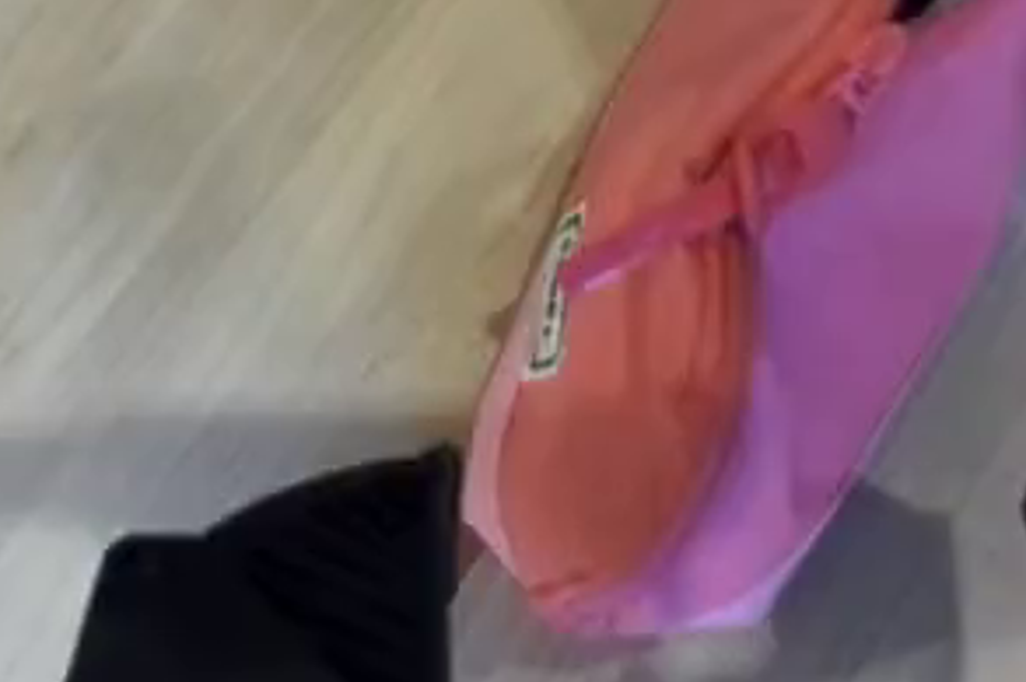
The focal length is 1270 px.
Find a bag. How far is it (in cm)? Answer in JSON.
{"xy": [789, 197], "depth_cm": 22.9}
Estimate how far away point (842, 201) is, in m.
0.247
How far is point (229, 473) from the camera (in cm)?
30.1
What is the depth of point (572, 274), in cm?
25.3
